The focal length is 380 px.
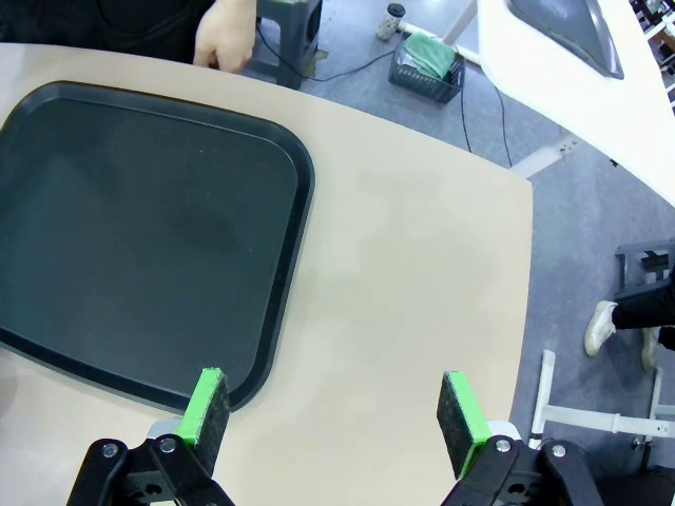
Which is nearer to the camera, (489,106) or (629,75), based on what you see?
(629,75)

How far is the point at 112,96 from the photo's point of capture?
0.309 metres

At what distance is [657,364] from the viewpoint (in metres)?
1.311

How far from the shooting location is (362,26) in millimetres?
1399

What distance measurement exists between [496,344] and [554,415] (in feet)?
3.676

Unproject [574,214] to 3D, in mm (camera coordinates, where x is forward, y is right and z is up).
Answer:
(1423, 1017, 201)

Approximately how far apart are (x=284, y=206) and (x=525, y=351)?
48.52 inches

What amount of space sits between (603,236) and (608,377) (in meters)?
0.636

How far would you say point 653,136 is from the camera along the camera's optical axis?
525 millimetres

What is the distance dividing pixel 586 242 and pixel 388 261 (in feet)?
4.863

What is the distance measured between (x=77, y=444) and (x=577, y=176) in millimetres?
1884

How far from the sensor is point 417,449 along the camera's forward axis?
0.322 m

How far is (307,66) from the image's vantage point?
125.8 centimetres

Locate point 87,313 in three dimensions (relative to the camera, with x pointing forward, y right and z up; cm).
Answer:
(27.5, -21.5, -4.5)

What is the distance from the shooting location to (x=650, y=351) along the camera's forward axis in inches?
51.57

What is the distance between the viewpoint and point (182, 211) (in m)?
0.311

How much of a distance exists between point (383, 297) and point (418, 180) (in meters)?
0.125

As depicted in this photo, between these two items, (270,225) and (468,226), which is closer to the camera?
(270,225)

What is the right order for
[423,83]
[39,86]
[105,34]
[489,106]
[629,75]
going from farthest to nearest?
[489,106] → [423,83] → [629,75] → [105,34] → [39,86]

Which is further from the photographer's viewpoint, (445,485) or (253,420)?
(445,485)

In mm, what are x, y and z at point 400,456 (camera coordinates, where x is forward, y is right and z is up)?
(318, 57, -181)

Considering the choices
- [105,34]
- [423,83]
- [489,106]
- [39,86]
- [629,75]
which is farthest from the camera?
[489,106]

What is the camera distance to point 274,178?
1.102ft
